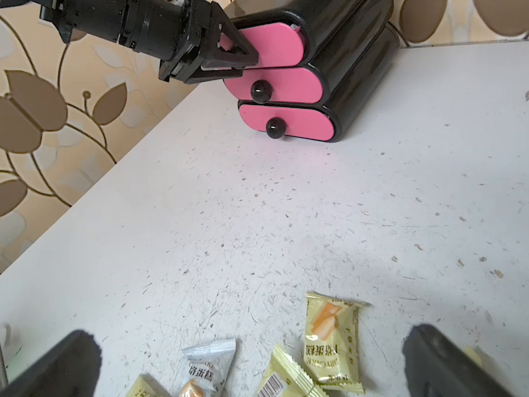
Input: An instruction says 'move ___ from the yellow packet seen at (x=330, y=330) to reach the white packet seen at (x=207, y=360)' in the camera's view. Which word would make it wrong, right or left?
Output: Right.
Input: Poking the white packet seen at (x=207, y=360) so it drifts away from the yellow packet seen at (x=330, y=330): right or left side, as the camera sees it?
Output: Right.
